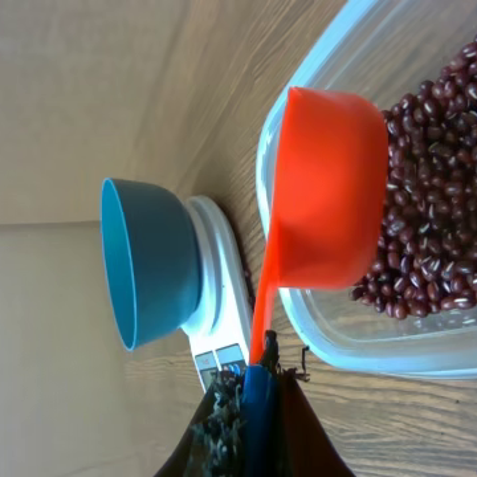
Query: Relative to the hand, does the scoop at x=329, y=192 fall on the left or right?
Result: Right for the scoop at x=329, y=192.
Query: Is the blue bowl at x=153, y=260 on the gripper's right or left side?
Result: Left, judging by the image.
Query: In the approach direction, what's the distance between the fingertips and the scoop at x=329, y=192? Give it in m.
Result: Still 0.036 meters.
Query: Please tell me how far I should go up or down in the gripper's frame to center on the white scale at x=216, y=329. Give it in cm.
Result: Go 18.4 centimeters down.
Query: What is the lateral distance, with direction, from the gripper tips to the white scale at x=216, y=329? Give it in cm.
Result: Looks like 5.2 centimeters left.
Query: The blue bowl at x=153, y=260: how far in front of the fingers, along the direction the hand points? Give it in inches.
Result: 9.4 inches forward.
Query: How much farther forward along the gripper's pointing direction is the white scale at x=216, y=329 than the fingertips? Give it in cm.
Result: Approximately 27.1 centimeters.
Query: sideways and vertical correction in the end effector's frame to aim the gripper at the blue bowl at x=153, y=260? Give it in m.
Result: It's 0.096 meters left and 0.092 meters down in the gripper's frame.
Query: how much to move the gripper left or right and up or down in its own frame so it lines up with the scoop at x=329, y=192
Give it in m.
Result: The alignment correction needed for the scoop at x=329, y=192 in the gripper's frame is 0.016 meters right and 0.035 meters up.
